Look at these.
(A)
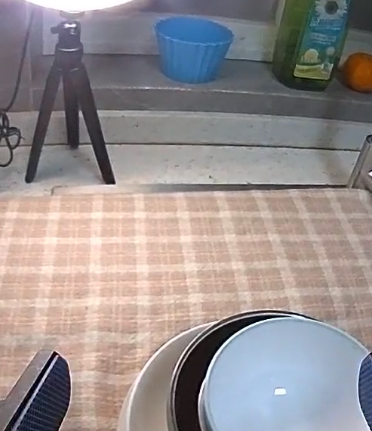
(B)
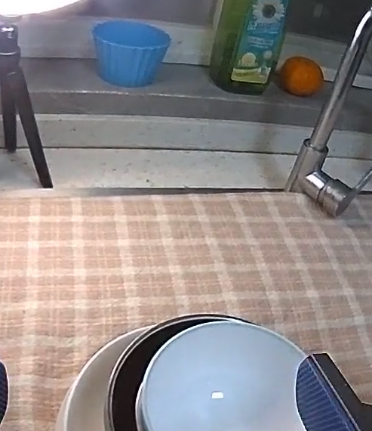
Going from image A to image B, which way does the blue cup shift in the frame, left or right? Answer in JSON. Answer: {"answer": "left"}
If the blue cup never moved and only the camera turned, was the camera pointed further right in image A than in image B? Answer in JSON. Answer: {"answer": "no"}
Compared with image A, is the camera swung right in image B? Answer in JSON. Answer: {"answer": "yes"}
